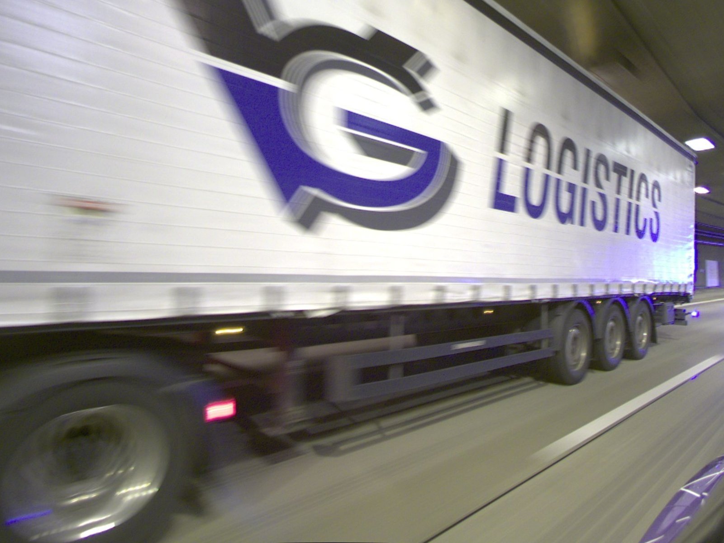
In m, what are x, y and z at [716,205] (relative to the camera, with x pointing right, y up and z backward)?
(19.78, 3.57, -26.47)

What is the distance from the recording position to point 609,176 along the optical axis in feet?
21.4

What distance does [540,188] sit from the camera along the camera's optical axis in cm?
510

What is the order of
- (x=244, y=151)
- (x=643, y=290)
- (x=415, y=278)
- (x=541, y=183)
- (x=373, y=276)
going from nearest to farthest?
(x=244, y=151) → (x=373, y=276) → (x=415, y=278) → (x=541, y=183) → (x=643, y=290)

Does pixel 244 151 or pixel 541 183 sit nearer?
pixel 244 151

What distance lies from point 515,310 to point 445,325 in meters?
1.62

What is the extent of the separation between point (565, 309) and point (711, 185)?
18.1 m

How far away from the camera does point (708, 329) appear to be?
1150 centimetres

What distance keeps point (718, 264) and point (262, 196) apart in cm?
4629

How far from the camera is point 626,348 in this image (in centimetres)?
716

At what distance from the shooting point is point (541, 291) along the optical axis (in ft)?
16.8

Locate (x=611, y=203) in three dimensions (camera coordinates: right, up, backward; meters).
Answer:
(3.48, 0.92, -6.52)

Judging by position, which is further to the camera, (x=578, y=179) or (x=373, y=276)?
(x=578, y=179)

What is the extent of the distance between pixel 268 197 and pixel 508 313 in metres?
3.91

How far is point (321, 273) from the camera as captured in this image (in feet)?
9.35

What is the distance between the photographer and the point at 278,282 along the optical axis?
9.07 ft

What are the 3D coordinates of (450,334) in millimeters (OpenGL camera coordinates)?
(1347, -932, -7043)

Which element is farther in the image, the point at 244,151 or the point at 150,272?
the point at 244,151

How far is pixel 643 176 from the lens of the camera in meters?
7.44

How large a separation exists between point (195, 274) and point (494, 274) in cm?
301

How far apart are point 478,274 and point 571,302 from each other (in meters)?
2.29

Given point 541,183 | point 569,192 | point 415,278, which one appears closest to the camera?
point 415,278

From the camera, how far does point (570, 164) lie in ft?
18.2
